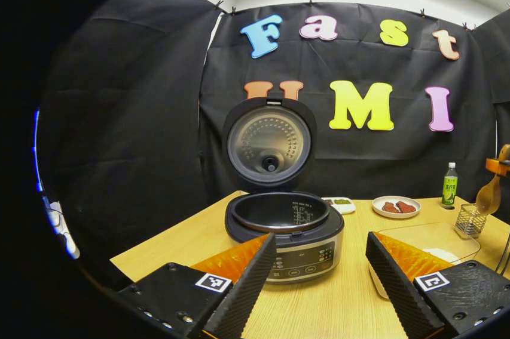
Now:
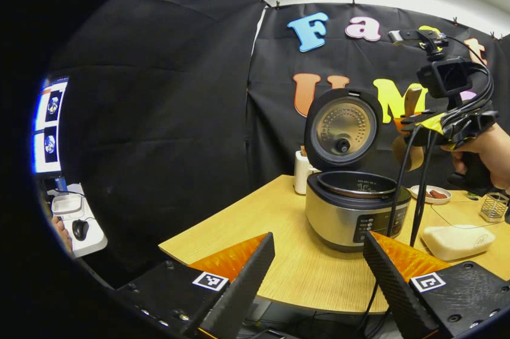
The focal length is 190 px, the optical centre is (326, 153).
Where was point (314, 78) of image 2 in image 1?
[265, 86]
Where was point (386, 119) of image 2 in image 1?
[345, 125]
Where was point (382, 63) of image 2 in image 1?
[340, 63]
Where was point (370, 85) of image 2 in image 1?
[327, 88]
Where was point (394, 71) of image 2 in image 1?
[353, 71]
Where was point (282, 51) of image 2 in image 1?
[235, 59]
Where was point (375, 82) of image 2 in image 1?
[332, 85]
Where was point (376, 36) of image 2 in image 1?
[333, 34]
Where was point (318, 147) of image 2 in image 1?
[241, 167]
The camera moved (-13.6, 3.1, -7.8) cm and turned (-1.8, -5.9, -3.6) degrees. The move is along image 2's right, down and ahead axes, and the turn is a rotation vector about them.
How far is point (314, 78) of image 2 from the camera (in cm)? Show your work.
Match in image 1: (265, 86)
Lens distortion: too large to triangulate
Estimated depth: about 103.7 cm
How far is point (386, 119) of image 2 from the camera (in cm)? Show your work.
Match in image 1: (345, 125)
Lens distortion: too large to triangulate
Estimated depth: about 105.7 cm
